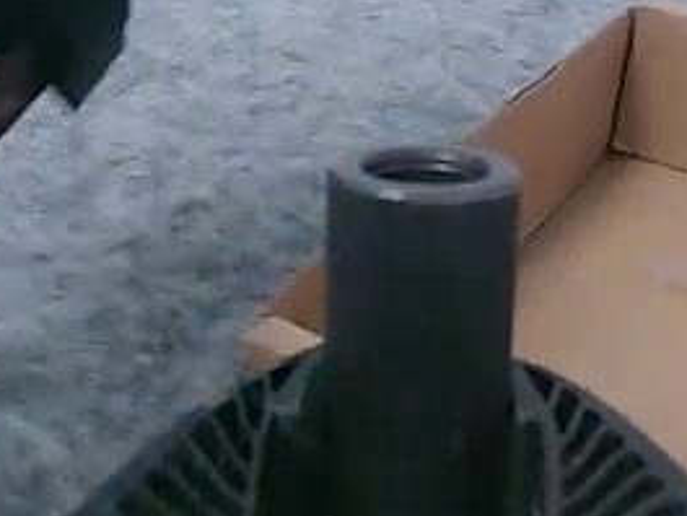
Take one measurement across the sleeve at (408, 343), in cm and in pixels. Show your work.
Physical span: about 1.8 cm
Edge pixels: (324, 341), (511, 347)
Span in the image = sqrt((511 - 324)^2 + (347 - 341)^2) = 187 px
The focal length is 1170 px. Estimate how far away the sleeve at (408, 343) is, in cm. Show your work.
Distance from the camera = focal length * physical span / span in the image = 1170 * 1.8 / 187 = 11.3 cm
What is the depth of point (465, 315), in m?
0.109
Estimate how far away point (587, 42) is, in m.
0.252
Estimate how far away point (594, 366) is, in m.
0.221
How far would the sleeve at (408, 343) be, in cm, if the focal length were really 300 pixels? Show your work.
Distance from the camera = focal length * physical span / span in the image = 300 * 1.8 / 187 = 2.9 cm
